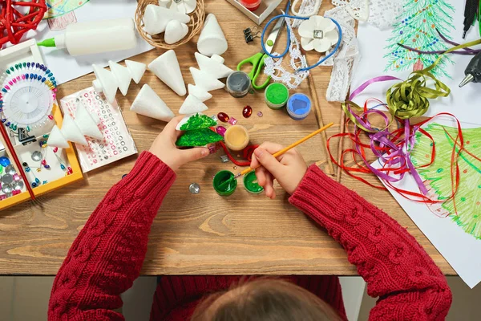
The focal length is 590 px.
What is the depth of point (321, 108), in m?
0.817
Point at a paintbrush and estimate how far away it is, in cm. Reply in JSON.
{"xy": [279, 153], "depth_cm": 78.2}
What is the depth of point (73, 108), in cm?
81.6
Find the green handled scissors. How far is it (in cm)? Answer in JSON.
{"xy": [262, 56], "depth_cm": 82.6}
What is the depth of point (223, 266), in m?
0.769
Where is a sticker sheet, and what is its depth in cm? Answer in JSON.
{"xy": [107, 127], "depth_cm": 81.3}
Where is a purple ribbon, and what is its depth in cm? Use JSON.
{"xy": [387, 140], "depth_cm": 80.4}
